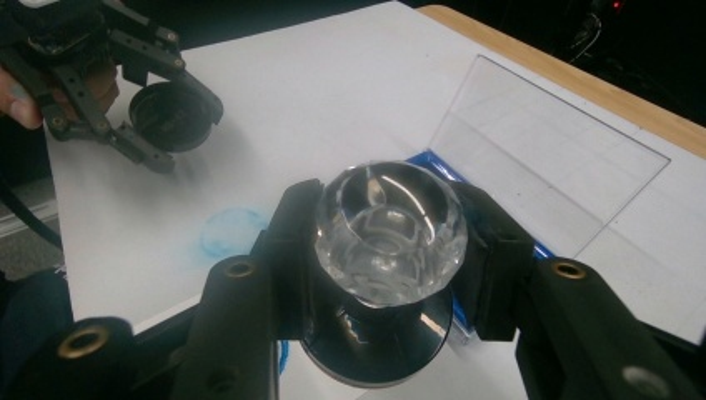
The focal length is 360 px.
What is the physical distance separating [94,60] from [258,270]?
268 millimetres

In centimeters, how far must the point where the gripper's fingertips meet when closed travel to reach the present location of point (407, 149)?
22.8

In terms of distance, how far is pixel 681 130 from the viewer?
0.39m

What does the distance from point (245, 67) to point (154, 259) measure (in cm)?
26.4

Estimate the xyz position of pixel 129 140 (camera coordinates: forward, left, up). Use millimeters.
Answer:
(233, 144, 38)

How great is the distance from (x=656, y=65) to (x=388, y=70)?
1694 mm

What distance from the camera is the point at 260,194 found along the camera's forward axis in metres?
0.29

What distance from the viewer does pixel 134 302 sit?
0.734 feet

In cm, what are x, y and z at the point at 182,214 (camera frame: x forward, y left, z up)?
(27.2, 12.8, -1.1)

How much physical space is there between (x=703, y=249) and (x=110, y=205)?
443 mm

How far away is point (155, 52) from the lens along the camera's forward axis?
26.0 cm

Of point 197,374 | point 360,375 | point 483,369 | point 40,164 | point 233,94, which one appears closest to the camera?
point 197,374

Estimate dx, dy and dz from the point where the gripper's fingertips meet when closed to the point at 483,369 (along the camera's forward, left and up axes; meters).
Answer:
(0.090, -0.065, -0.089)

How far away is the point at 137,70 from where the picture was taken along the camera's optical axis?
27.3cm

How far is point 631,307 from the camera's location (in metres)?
0.23

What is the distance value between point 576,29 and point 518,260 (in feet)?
6.43

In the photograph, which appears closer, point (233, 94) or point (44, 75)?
point (44, 75)

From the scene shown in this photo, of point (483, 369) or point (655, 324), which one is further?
point (655, 324)

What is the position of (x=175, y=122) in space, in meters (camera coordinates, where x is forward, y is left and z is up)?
(0.257, 0.126, 0.055)

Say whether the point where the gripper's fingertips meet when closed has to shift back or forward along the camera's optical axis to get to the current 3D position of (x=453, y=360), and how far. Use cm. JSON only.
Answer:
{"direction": "forward", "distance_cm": 9.3}

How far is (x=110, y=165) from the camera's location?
30.5 centimetres

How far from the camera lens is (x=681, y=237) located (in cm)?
26.9

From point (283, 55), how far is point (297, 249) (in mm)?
419

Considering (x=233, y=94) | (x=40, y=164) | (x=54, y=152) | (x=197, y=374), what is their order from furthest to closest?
(x=40, y=164) > (x=233, y=94) > (x=54, y=152) > (x=197, y=374)

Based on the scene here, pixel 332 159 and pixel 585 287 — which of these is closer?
pixel 585 287

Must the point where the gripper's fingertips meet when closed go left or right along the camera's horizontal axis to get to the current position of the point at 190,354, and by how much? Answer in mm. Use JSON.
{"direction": "left", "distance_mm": 32}

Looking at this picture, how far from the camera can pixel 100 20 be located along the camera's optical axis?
0.24 metres
